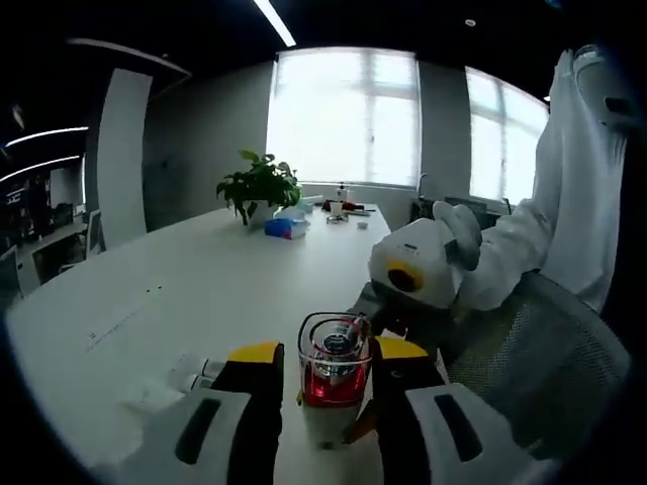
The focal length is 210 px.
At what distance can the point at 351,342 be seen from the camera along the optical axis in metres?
0.106

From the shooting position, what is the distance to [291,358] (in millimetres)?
271

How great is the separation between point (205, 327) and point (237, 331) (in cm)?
6.1

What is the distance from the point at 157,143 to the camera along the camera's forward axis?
2.382 metres

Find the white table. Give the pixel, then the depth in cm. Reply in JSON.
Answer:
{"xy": [202, 273], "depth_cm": 49.4}

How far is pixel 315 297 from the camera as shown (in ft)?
1.417

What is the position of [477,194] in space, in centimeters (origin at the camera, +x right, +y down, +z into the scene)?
(180.3, -57.6, 207.1)

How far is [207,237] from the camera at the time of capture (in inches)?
30.63

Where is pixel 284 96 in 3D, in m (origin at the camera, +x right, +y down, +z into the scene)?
(-0.528, -1.799, 2.164)

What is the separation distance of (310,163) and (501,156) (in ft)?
8.019

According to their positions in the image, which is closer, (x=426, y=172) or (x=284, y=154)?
(x=426, y=172)

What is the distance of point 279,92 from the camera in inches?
84.78

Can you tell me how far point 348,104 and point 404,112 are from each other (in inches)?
26.08

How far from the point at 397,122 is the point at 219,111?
7.471 feet

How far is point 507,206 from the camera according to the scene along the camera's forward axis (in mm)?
1541

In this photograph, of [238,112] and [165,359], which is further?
[238,112]

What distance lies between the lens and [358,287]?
0.476 m

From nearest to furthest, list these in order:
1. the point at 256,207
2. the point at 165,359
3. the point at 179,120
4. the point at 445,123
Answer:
1. the point at 165,359
2. the point at 256,207
3. the point at 445,123
4. the point at 179,120
